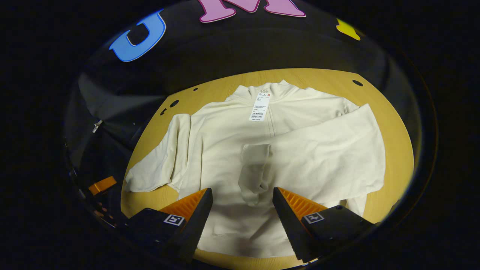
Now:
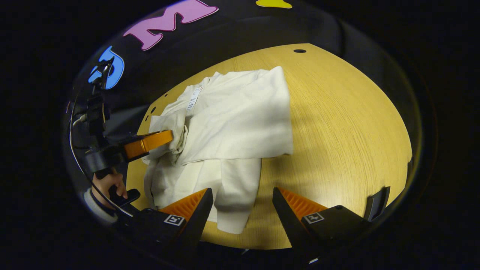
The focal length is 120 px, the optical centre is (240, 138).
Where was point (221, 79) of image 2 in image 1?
[298, 93]
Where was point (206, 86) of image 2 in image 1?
[278, 94]
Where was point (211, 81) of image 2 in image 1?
[283, 90]
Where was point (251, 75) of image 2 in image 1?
[336, 101]
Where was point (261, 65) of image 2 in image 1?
[333, 89]
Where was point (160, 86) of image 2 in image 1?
[192, 76]
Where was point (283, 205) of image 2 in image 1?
on the gripper
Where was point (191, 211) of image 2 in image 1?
on the gripper
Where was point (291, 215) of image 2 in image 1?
on the gripper
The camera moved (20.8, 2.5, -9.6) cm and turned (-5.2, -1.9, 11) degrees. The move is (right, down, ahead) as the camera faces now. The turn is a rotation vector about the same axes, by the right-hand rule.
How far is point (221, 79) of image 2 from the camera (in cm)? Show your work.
Same point in image 1: (298, 93)
Lens distortion: too large to triangulate
Depth: about 36.0 cm
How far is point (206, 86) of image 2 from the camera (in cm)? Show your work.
Same point in image 1: (278, 94)
Lens distortion: too large to triangulate
Depth: about 38.4 cm
